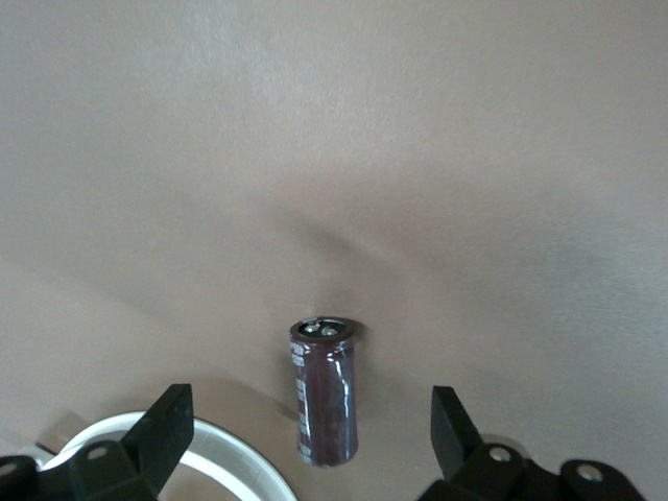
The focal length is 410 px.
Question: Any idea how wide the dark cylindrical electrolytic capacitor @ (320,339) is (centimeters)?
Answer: 2.6 cm

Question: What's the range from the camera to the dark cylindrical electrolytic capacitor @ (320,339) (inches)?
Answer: 7.0 in

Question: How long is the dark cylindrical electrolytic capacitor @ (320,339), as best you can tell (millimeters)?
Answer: 66 mm

